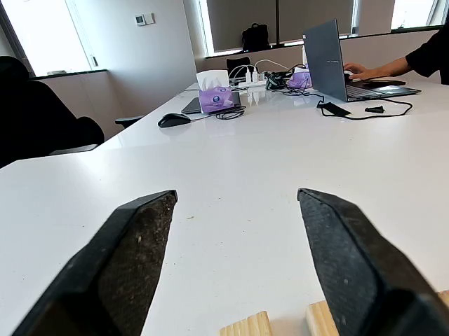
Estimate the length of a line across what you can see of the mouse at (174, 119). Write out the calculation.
Physical size ≈ 10.0 cm
Opposite edges: (159, 122), (188, 117)
Apparent size = √((188 - 159)² + (122 - 117)²) = 29 px
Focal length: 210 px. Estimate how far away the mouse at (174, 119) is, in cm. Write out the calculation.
Distance = focal length · physical size / apparent size = 210 · 10.0 / 29 = 72.4 cm
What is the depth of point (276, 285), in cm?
18.8
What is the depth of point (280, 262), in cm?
20.8
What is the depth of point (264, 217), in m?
0.269
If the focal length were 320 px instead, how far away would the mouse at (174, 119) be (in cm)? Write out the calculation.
Distance = focal length · physical size / apparent size = 320 · 10.0 / 29 = 110.3 cm
